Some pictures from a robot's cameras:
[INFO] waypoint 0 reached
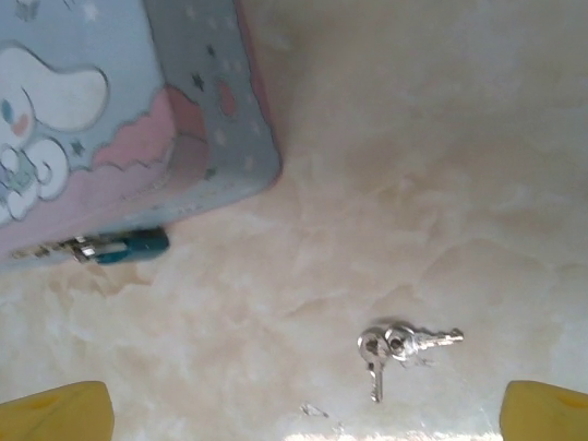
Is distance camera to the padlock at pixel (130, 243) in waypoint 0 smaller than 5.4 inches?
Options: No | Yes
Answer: No
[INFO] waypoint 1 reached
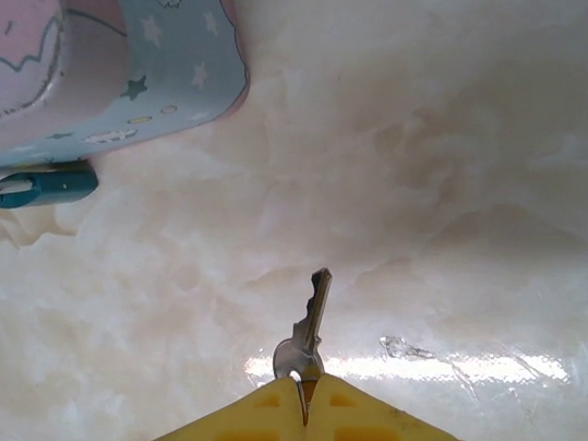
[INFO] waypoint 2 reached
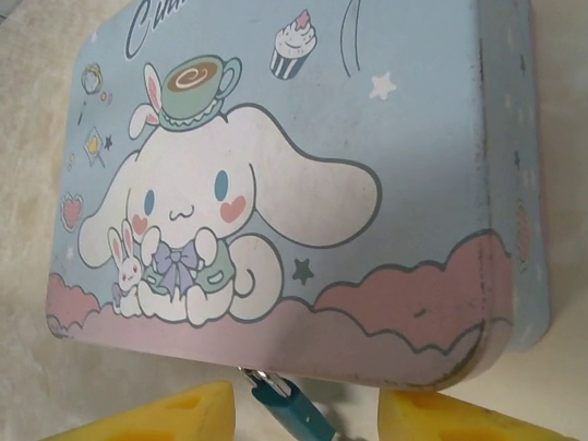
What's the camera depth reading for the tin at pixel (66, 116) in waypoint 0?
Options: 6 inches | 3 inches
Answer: 6 inches
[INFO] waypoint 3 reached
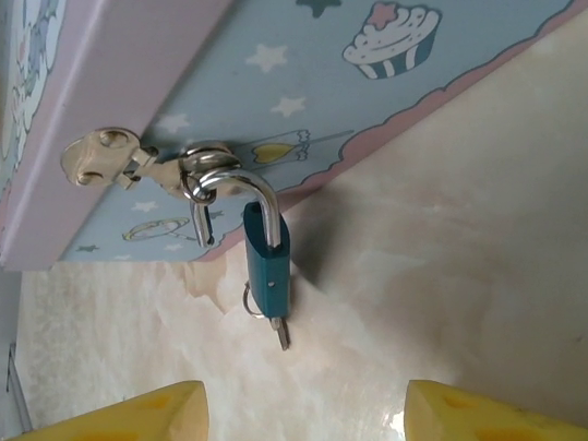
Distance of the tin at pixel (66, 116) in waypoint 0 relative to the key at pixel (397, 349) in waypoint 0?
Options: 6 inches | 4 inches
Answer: 6 inches
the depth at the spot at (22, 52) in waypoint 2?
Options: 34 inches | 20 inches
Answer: 20 inches
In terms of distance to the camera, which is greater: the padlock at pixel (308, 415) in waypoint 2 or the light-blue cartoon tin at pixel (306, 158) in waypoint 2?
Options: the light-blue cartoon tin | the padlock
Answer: the padlock
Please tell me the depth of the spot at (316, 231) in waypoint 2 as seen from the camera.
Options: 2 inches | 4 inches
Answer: 4 inches
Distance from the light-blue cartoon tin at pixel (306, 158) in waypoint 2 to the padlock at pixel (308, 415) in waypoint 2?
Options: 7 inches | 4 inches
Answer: 4 inches
